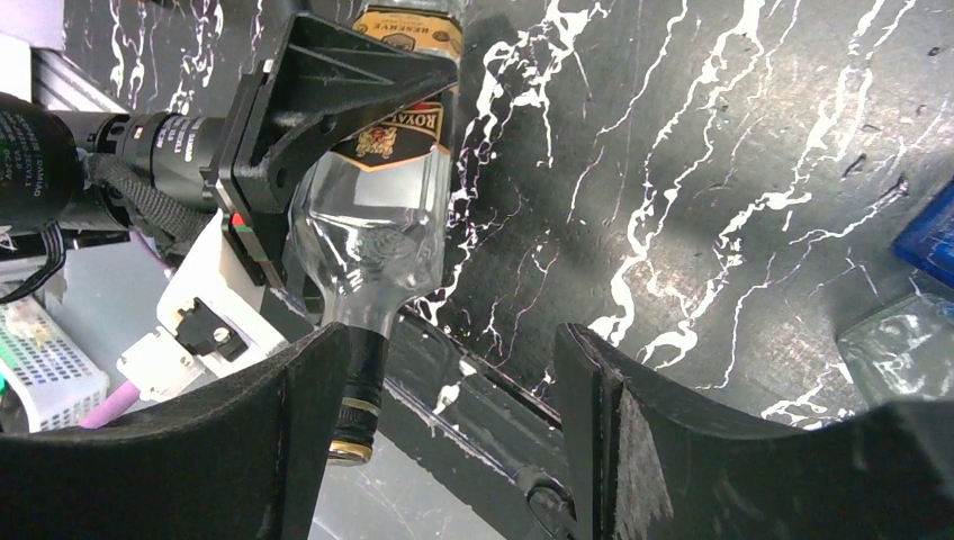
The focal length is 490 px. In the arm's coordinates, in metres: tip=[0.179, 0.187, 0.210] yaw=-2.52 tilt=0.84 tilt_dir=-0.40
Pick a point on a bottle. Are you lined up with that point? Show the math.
Bottle: pixel (369, 205)
Going straight down, the gripper lands at: (616, 252)
Offset right in the image ≈ -0.065 m
Offset up in the image ≈ 0.036 m
Image right, in the arm's axes = (cos(yaw), sin(yaw)) = (cos(-2.52), sin(-2.52)) = (-0.813, -0.582)
Image up, in the arm's axes = (-sin(yaw), cos(yaw)) = (0.582, -0.813)
Move = offset right · image right + offset up · image up = -0.065 · (-0.813, -0.582) + 0.036 · (0.582, -0.813) = (0.074, 0.009) m
Target = tip + move = (0.179, 0.187) + (0.074, 0.009) = (0.253, 0.196) m
Distance to move = √(0.074² + 0.009²) = 0.075 m
Lined up (within 0.02 m)? 0.075 ≥ 0.02, so no
